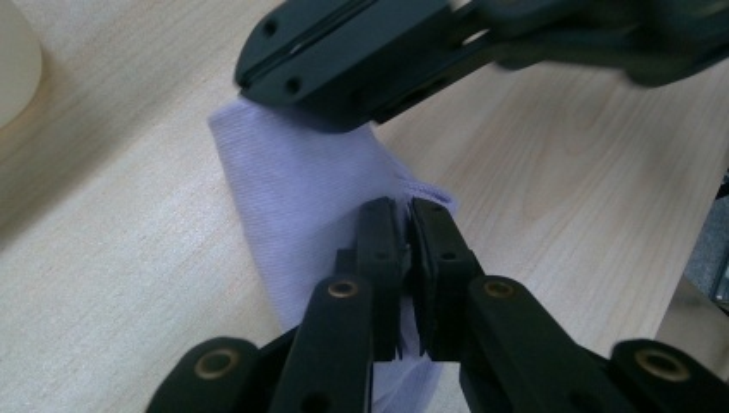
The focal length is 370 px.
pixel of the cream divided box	No cream divided box in view
